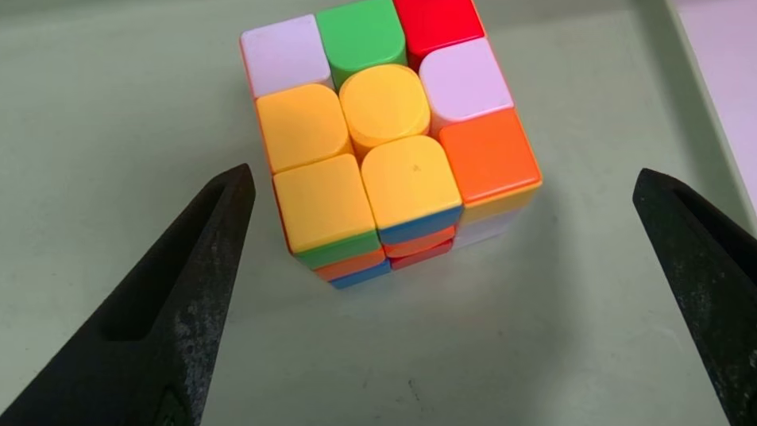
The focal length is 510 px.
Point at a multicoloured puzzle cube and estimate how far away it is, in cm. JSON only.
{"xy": [387, 131], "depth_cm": 11.1}
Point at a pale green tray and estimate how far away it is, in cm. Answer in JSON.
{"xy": [56, 146], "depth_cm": 17.1}
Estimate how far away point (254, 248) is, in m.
0.16
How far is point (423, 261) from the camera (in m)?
0.16
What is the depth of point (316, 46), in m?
0.12
